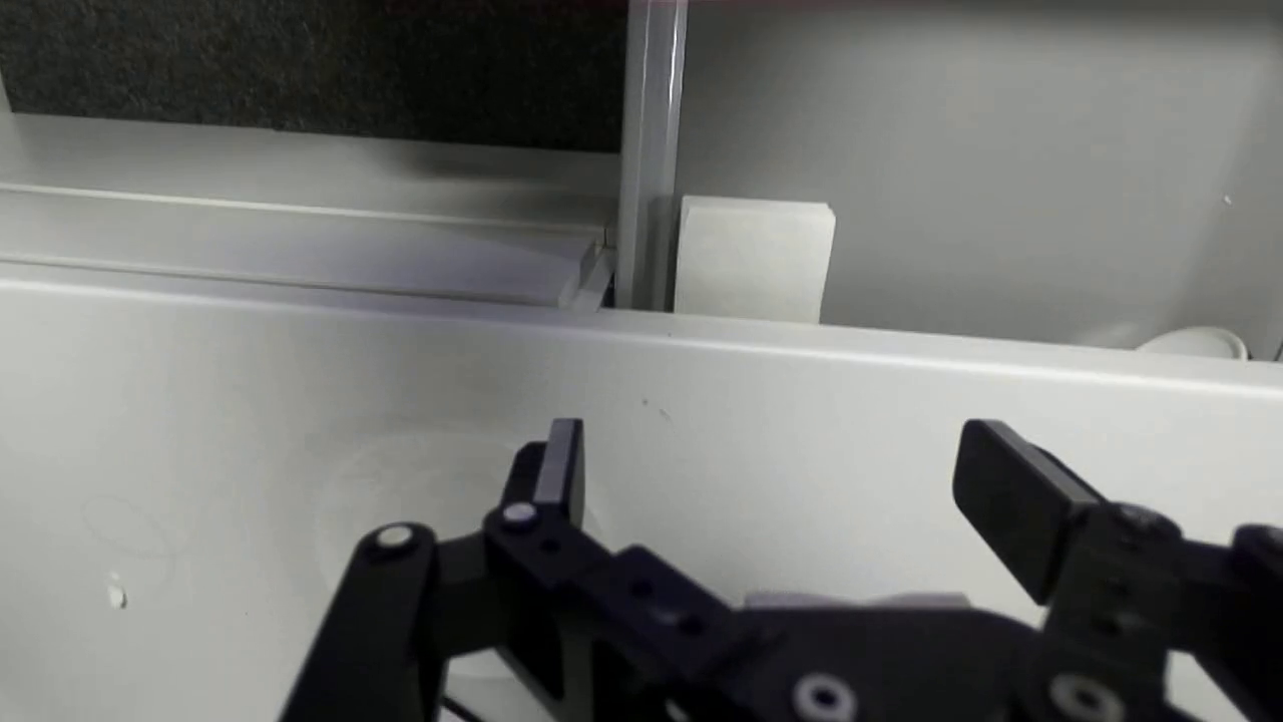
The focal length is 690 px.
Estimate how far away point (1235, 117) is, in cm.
45.8
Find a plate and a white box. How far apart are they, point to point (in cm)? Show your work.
Plate: at (401, 491), depth ≈ 41.5 cm
White box: at (754, 261), depth ≈ 48.3 cm
Offset across the image ≈ 27.0 cm
Depth offset = 48.3 - 41.5 = 6.8 cm
Straight-line distance = √(offset across the image² + depth offset²) = √(27.0² + 6.8²) = 27.8 cm
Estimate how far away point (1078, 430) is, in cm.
36.2
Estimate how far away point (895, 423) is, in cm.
37.2
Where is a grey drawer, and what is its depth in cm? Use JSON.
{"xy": [961, 170], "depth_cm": 48.8}
